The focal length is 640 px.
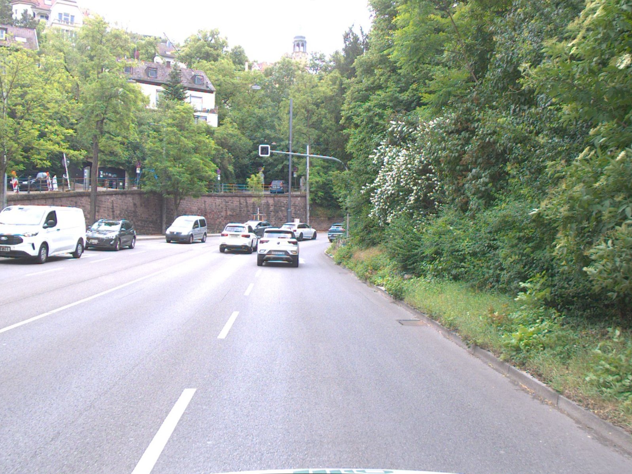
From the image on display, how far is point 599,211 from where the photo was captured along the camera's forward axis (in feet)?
19.5

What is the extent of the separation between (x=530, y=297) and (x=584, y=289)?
2.17 ft

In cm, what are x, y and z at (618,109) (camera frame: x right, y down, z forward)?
(299, -120, 634)

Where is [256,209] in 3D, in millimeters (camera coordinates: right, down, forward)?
(-6355, -2779, 67362)

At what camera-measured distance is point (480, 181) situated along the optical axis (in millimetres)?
13445

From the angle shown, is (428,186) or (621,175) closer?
(621,175)

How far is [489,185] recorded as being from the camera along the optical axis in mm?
13093

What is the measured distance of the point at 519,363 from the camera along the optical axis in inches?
285

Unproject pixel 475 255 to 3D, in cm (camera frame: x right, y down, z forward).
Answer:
(318, 35, 1273)

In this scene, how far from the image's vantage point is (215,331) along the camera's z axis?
992 cm

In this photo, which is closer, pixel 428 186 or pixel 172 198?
pixel 428 186

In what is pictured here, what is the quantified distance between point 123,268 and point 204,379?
16668mm

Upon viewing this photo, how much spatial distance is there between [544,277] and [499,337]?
1.23 metres

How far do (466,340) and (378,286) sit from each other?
9.36 metres

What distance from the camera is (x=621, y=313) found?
7970mm

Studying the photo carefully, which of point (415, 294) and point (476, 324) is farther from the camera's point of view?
point (415, 294)

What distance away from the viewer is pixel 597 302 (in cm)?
825

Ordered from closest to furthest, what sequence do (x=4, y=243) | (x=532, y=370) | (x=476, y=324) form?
(x=532, y=370) < (x=476, y=324) < (x=4, y=243)

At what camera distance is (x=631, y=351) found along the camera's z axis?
6202 mm

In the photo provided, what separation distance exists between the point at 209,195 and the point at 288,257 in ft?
123

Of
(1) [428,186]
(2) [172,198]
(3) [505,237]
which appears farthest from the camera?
(2) [172,198]

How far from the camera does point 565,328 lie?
7517 mm

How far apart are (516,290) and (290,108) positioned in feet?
219
